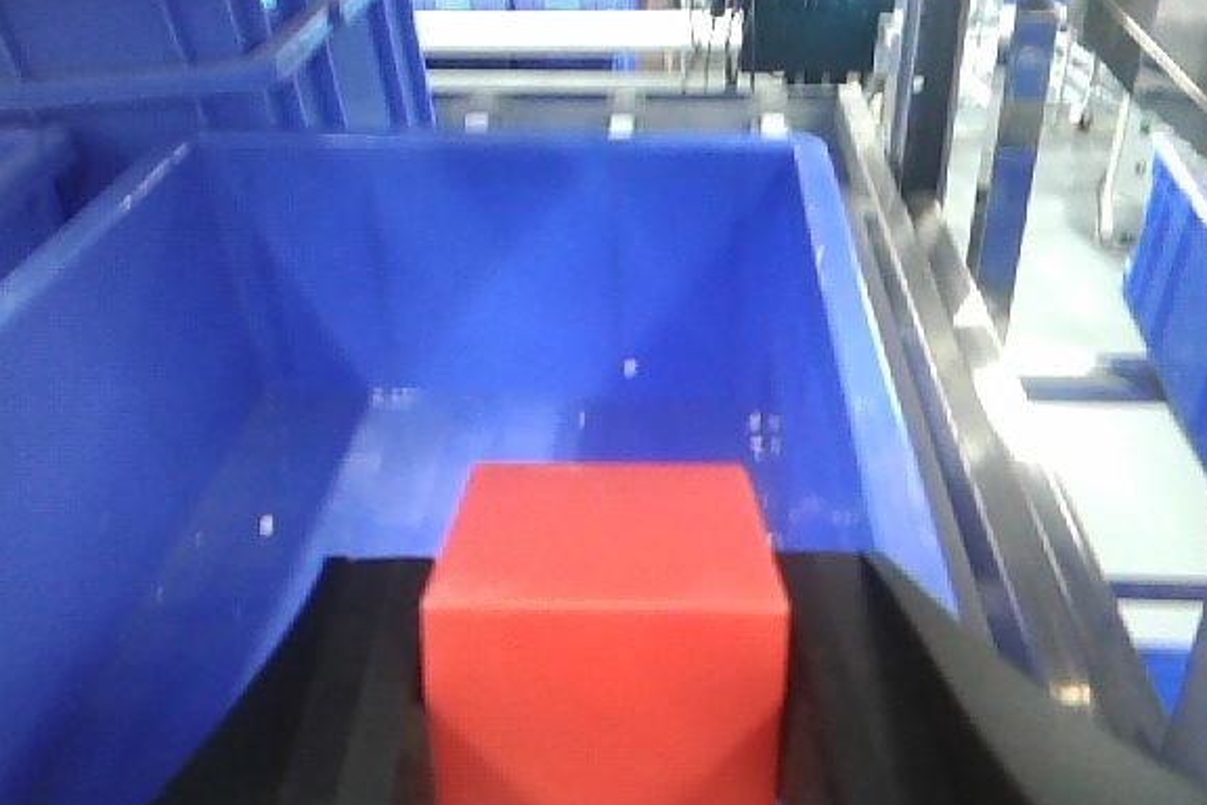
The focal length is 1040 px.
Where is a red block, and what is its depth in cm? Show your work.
Position in the image: (606, 663)
Edges: (422, 672), (786, 672)
Apparent size = 786 - 422 = 364 px
Physical size ≈ 3.3 cm
Depth = focal length · physical size / apparent size = 1040 · 3.3 / 364 = 9.4 cm
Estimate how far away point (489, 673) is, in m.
0.094
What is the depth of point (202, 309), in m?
0.557
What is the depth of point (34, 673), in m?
0.416
